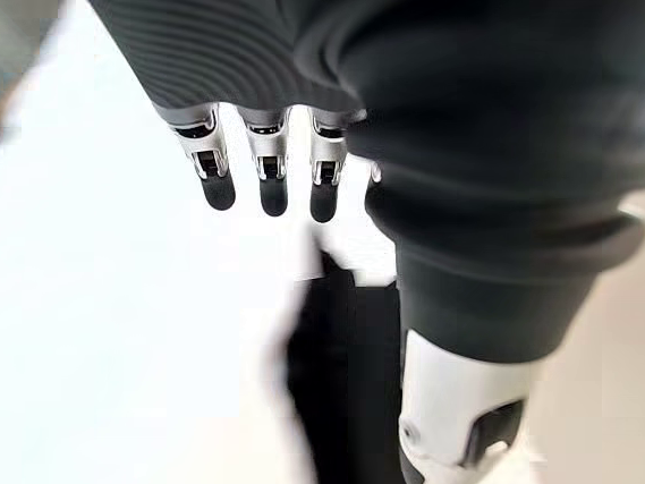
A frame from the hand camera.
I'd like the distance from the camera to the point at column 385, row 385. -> ~19.7 centimeters
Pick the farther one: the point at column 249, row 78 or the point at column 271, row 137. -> The point at column 271, row 137
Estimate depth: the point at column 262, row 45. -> ~7.1 centimeters
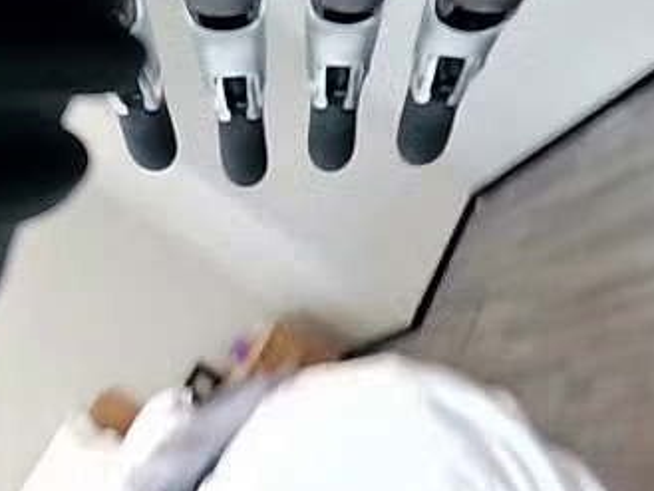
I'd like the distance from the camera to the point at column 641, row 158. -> ~149.8 centimeters
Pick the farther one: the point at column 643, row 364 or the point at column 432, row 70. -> The point at column 643, row 364
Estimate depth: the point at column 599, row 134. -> ~175.1 centimeters
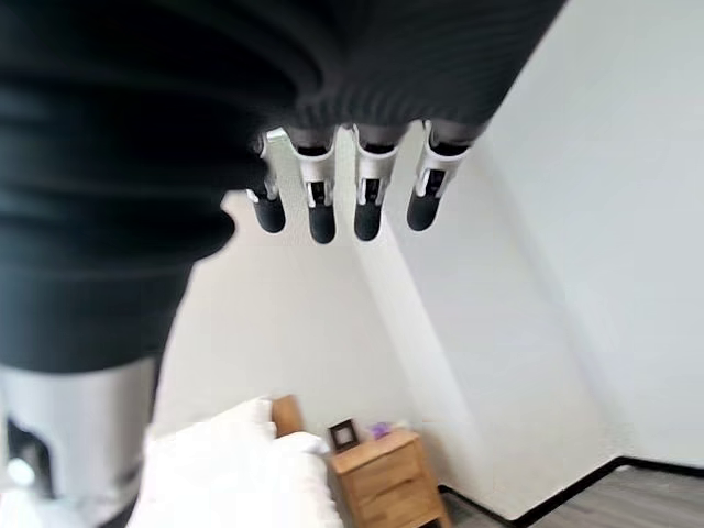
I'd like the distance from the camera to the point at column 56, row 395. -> ~6.8 centimeters
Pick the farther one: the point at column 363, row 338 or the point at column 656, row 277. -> The point at column 363, row 338
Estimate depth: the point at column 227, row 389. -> ~150.4 centimeters
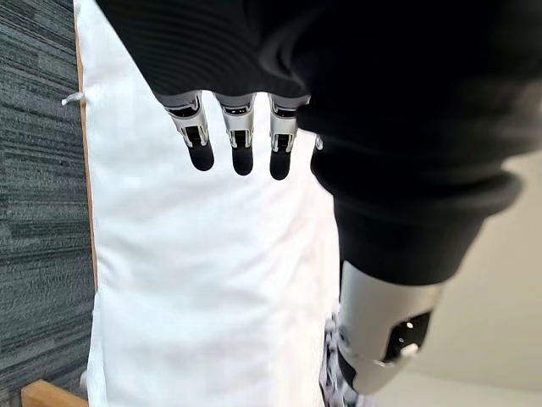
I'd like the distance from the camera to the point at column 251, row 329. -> ~28.6 centimeters
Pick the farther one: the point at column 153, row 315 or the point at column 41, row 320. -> The point at column 41, row 320
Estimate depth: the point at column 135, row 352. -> ~31.6 centimeters
